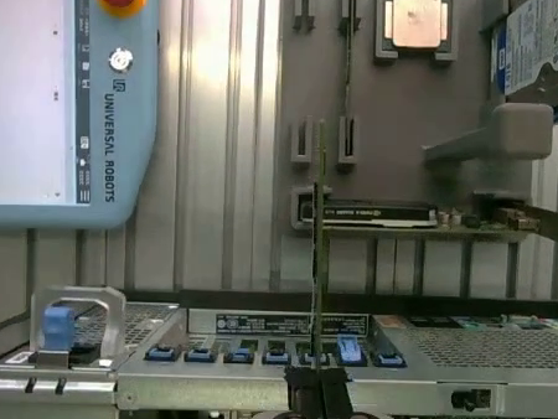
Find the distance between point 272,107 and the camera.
40.3 cm
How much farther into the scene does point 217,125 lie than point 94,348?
14.4 cm
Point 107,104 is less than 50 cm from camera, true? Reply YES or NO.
YES
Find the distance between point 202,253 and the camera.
40.1 cm
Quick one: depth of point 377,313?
38.5 cm
